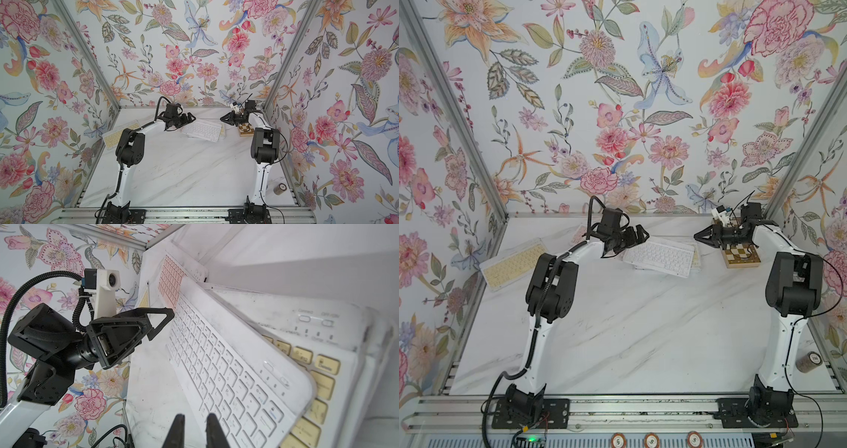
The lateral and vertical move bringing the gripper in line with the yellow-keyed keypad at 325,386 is 0.085 m to the right and 0.004 m up.
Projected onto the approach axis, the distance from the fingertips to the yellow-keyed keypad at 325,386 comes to 0.023 m.
